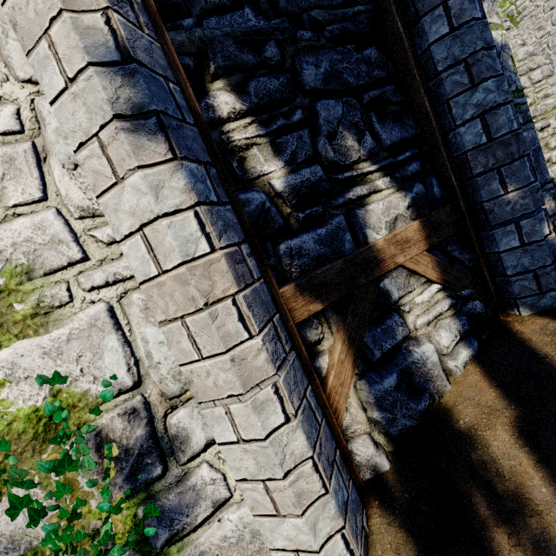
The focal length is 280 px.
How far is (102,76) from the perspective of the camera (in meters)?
1.28

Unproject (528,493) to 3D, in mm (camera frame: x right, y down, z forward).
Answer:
(1462, 1255, 1622)

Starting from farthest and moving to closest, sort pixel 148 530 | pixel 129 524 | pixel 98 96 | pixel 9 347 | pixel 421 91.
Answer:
pixel 421 91
pixel 129 524
pixel 9 347
pixel 148 530
pixel 98 96

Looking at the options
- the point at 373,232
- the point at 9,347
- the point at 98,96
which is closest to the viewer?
the point at 98,96

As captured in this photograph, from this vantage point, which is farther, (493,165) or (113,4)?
(493,165)

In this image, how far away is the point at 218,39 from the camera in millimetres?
2098

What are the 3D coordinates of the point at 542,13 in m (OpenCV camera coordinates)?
(16.49, -16.49, 17.33)

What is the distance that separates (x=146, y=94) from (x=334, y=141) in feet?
5.20

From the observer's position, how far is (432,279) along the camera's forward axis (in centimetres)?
256

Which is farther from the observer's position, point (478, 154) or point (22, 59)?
point (478, 154)

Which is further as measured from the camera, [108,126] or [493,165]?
[493,165]

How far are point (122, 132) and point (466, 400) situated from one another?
3006 mm

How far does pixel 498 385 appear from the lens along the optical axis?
2.26 m

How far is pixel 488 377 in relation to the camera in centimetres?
237

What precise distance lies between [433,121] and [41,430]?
3797 mm

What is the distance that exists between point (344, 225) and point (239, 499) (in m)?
2.22

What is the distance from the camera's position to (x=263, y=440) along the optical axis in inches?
57.6

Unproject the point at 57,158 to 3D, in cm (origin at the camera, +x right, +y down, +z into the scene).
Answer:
(-134, -73, 169)

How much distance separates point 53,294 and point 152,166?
101cm

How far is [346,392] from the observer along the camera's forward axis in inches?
84.3

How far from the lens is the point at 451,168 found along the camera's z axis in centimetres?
266

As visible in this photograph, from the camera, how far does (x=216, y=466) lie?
1937mm

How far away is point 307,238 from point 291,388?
3.82 ft
